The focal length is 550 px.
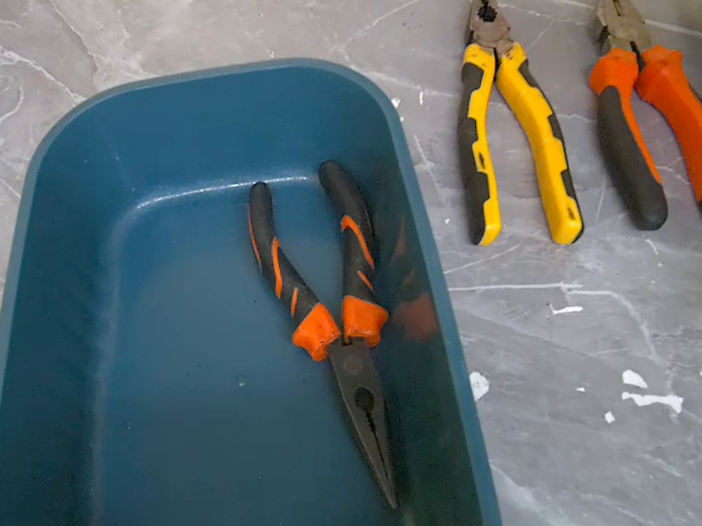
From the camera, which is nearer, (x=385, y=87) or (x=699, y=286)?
(x=699, y=286)

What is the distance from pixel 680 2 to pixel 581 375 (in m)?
0.255

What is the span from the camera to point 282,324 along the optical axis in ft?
0.856

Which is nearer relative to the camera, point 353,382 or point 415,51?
point 353,382

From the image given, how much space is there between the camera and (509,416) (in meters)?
0.243

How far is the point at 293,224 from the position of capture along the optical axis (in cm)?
29.2

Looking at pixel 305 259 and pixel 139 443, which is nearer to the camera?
pixel 139 443

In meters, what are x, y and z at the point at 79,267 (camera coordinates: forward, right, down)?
(0.243, -0.128, 0.001)

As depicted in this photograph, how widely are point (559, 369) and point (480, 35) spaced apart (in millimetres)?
194

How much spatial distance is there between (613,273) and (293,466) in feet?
0.570

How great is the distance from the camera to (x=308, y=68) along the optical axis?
10.36 inches

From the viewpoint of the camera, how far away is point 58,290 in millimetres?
221

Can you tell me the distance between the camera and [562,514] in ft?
0.734

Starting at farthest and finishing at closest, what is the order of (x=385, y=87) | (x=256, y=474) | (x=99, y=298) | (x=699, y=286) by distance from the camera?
(x=385, y=87), (x=699, y=286), (x=99, y=298), (x=256, y=474)

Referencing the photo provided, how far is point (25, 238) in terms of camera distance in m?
0.203

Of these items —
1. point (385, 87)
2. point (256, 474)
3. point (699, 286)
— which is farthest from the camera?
point (385, 87)

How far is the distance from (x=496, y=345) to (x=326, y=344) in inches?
3.07

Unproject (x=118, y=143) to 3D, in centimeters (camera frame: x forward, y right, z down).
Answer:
(26.8, -11.8, -5.7)

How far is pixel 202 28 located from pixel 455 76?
17.1 centimetres

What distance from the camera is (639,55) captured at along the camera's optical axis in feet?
1.112

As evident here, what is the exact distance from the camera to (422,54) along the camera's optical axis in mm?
363

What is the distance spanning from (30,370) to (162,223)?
11.6cm

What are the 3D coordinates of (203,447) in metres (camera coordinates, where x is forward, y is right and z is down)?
(0.227, -0.065, 0.076)
